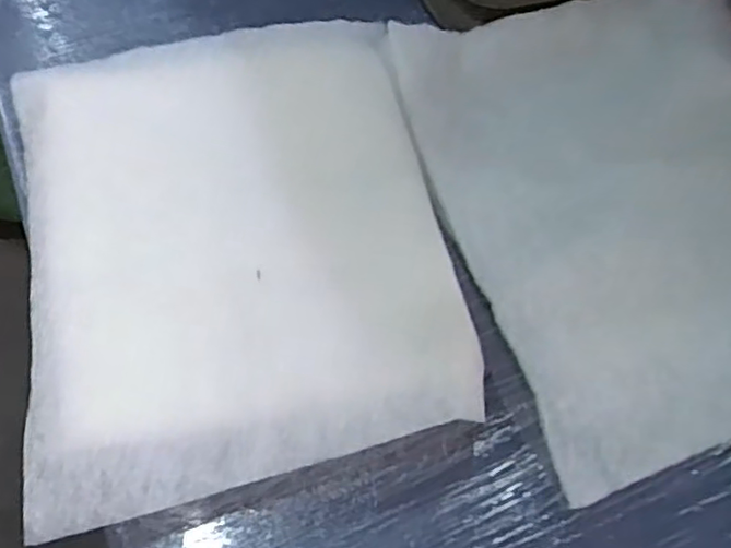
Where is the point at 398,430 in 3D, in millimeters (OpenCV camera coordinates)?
(27, 143, 633)

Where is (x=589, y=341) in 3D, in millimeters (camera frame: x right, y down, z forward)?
(227, 71, 744)

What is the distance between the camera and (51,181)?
2.288ft

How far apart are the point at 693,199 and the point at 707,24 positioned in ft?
0.90

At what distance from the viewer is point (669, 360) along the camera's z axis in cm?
75.8

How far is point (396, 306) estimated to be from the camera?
70.4cm

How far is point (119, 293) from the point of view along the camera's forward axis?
0.66m

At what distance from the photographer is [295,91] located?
0.79 meters

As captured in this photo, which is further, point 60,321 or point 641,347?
point 641,347

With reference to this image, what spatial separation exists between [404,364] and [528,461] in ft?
0.53

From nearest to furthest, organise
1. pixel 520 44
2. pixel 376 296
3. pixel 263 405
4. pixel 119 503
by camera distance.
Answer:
pixel 119 503 → pixel 263 405 → pixel 376 296 → pixel 520 44

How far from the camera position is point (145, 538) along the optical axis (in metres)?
0.62

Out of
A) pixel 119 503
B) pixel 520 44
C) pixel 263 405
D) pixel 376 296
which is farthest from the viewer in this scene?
pixel 520 44

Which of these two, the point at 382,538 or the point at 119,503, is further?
the point at 382,538

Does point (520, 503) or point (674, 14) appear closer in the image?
point (520, 503)

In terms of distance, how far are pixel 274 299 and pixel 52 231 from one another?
0.24 meters

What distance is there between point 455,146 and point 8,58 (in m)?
0.60

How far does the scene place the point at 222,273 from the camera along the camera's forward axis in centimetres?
68.0

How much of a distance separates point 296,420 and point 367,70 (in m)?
0.43

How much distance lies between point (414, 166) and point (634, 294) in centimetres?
27.7

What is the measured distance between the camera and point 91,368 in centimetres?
61.4

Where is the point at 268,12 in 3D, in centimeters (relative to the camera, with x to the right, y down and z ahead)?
(-14.1, -36.7, 97.6)

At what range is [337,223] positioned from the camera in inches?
29.22
